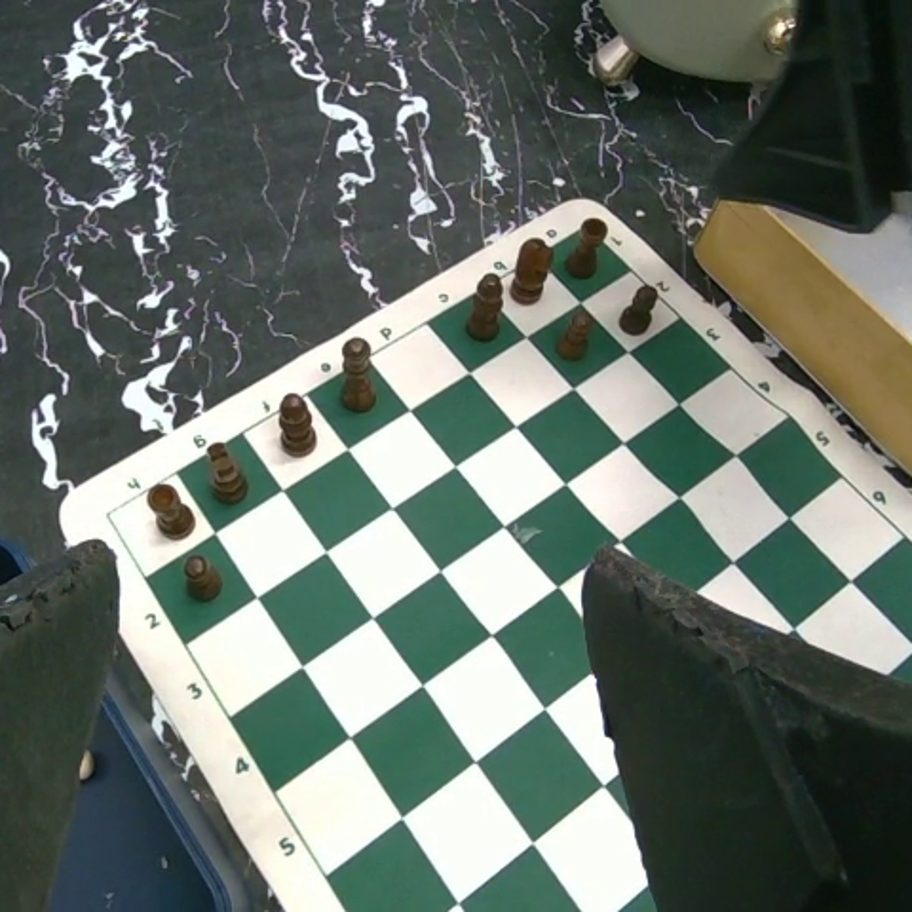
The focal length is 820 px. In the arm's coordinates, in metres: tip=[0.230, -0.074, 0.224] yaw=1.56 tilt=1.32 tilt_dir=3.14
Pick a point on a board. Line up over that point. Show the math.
Board: at (373, 684)
Going straight down, the gripper lands at: (354, 728)
Gap right in the picture: about 0.008 m
Gap up in the picture: about 0.018 m
Picture right, in the arm's axes = (cos(yaw), sin(yaw)) = (cos(1.56), sin(1.56)) = (0.011, 1.000)
Picture up, in the arm's axes = (-sin(yaw), cos(yaw)) = (-1.000, 0.011)
Move = gap right * picture right + gap up * picture up = 0.008 * (0.011, 1.000) + 0.018 * (-1.000, 0.011) = (-0.018, 0.008) m
Target = tip + move = (0.230, -0.074) + (-0.018, 0.008) = (0.212, -0.066) m
Length of the move = sqrt((-0.018)^2 + 0.008^2) = 0.01970 m
Lined up already (within 0.02 m)? 0.01970 < 0.02, so yes
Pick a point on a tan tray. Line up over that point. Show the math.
Tan tray: at (888, 346)
Going straight down, the gripper lands at: (354, 728)
Gap right in the picture: about 0.235 m
Gap up in the picture: about 0.156 m
Picture right, in the arm's axes = (cos(yaw), sin(yaw)) = (cos(1.56), sin(1.56)) = (0.011, 1.000)
Picture up, in the arm's axes = (-sin(yaw), cos(yaw)) = (-1.000, 0.011)
Move = gap right * picture right + gap up * picture up = 0.235 * (0.011, 1.000) + 0.156 * (-1.000, 0.011) = (-0.153, 0.237) m
Target = tip + move = (0.230, -0.074) + (-0.153, 0.237) = (0.077, 0.163) m
Length of the move = sqrt((-0.153)^2 + 0.237^2) = 0.282 m
Lined up already (within 0.02 m)? 0.282 >= 0.02, so no
